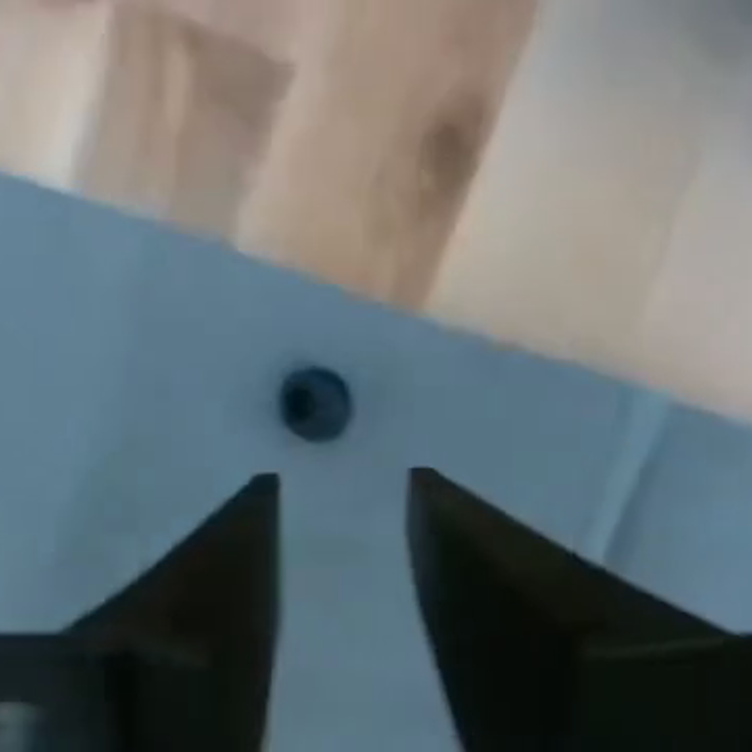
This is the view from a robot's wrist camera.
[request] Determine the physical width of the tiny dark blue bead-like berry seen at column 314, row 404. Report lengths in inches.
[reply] 0.6
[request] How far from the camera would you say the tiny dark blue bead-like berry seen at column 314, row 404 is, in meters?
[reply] 0.146
